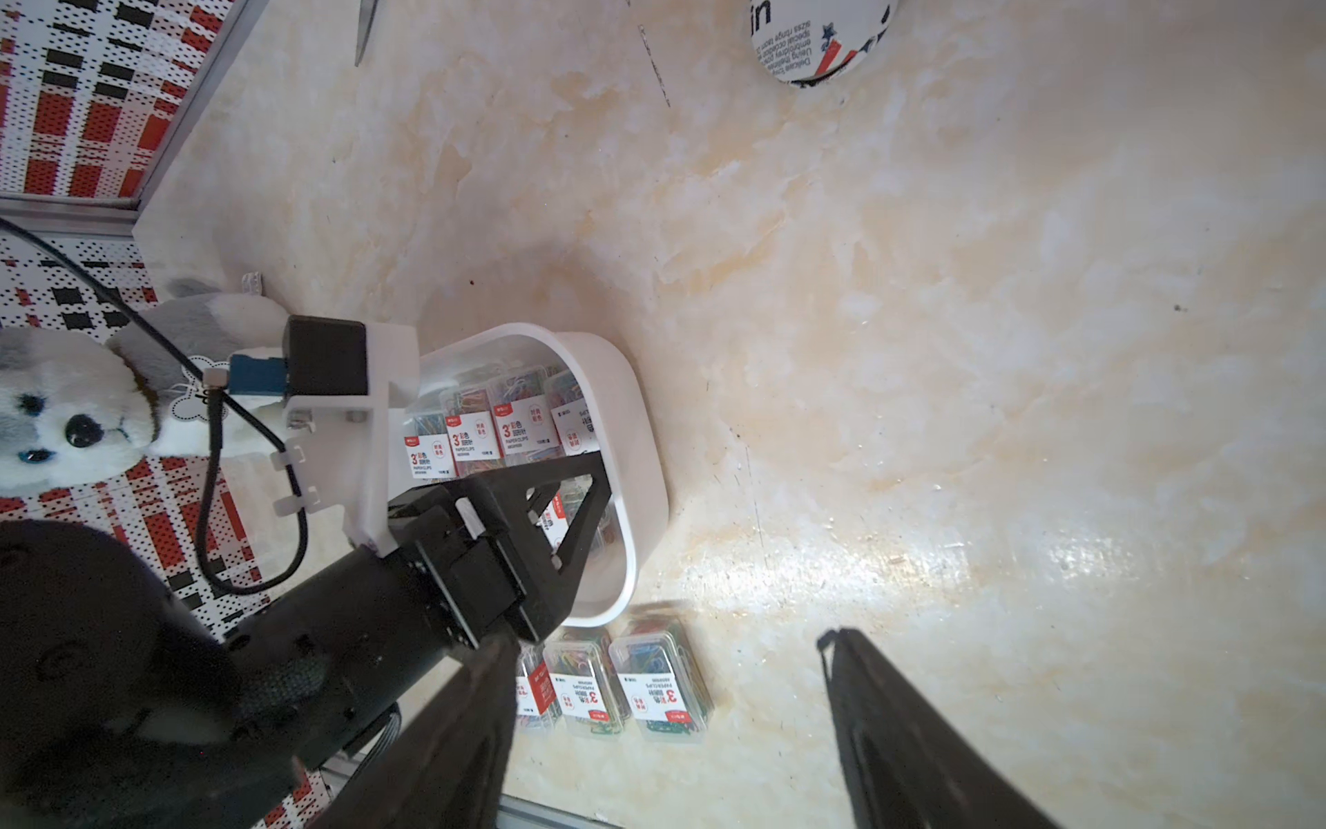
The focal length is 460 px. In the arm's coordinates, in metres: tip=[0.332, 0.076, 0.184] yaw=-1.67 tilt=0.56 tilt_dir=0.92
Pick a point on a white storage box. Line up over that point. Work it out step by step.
White storage box: pixel (646, 502)
Where the gripper would land: (825, 453)
Gap right in the image ≈ -0.089 m
Gap up in the image ≈ -0.030 m
Image right, in the arm's axes = (cos(yaw), sin(yaw)) = (cos(-1.67), sin(-1.67)) = (-0.099, -0.995)
Image up, in the arm's axes = (-sin(yaw), cos(yaw)) = (0.995, -0.099)
Move = gap right × image right + gap up × image up = -0.089 × (-0.099, -0.995) + (-0.030) × (0.995, -0.099) = (-0.021, 0.092) m
Target = tip + move = (0.332, 0.076) + (-0.021, 0.092) = (0.311, 0.168) m
Distance to move = √((-0.021)² + 0.092²) = 0.094 m
Lined up before the move (within 0.02 m)? 0.094 ≥ 0.02, so no
